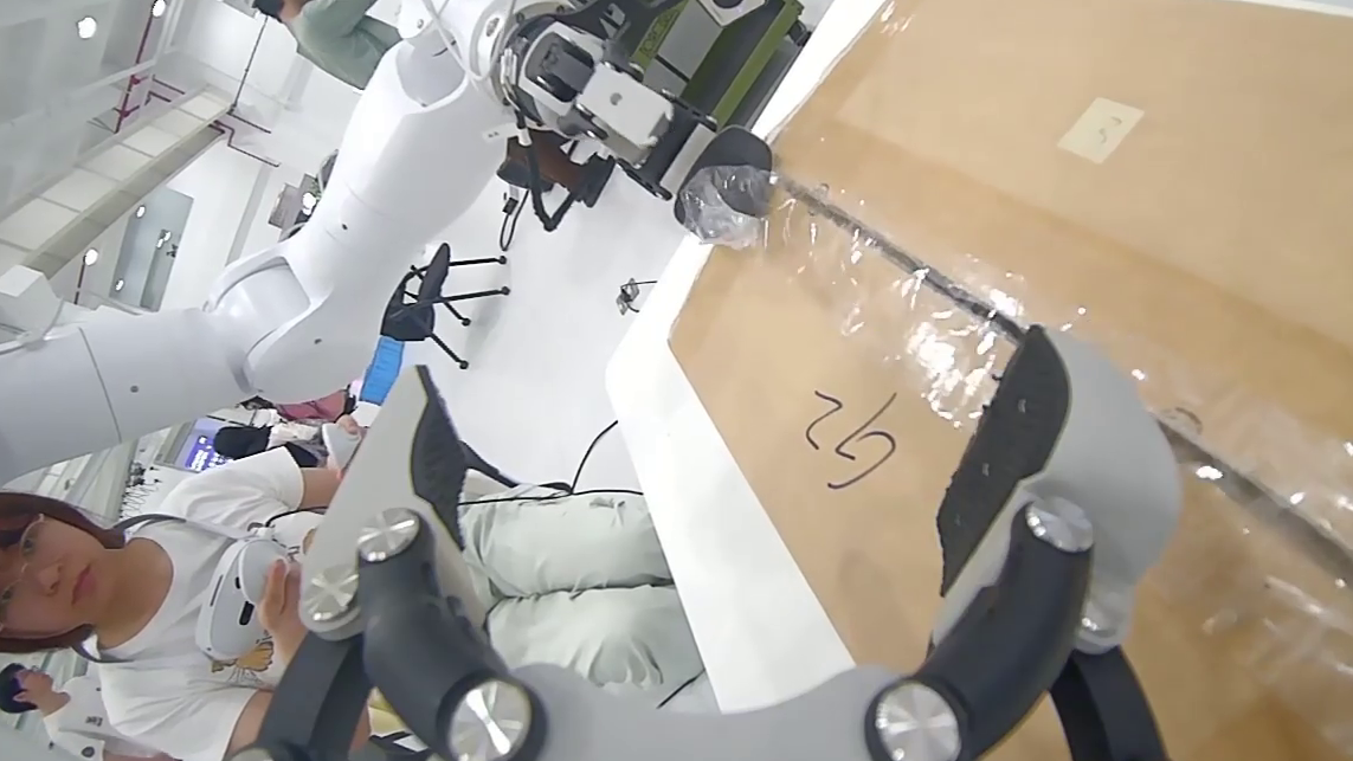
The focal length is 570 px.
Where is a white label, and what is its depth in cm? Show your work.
Position in the image: (1106, 123)
Edge pixels: (1079, 154), (1122, 104)
Apparent span = √((1122 − 1079)² + (154 − 104)²) = 66 px
Real span ≈ 2.1 cm
Depth = focal length × real span / apparent span = 570 × 2.1 / 66 = 18.1 cm
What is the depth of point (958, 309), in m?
0.196
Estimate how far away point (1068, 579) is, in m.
0.066
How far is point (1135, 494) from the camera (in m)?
0.073
